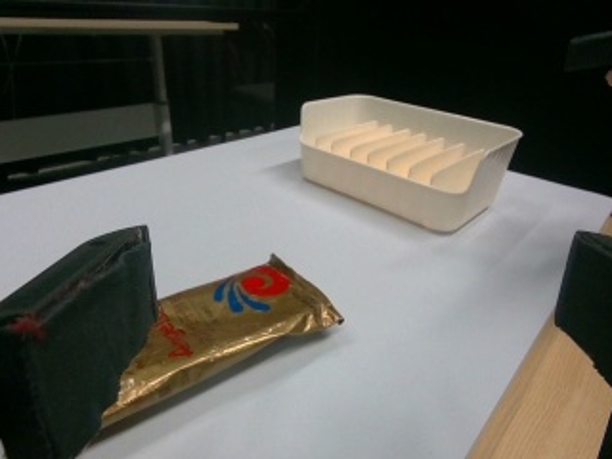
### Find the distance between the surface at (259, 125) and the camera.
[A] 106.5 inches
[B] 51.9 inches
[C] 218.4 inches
[A]

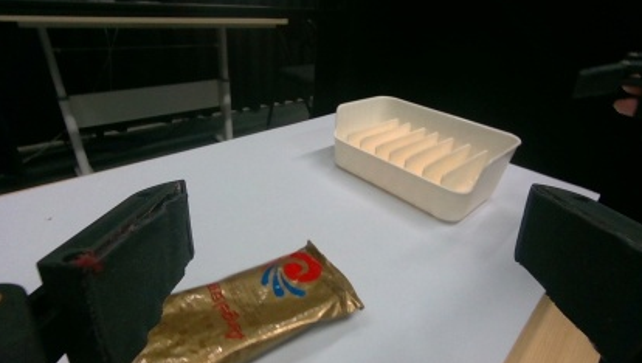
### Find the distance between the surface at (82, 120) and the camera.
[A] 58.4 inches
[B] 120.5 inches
[A]

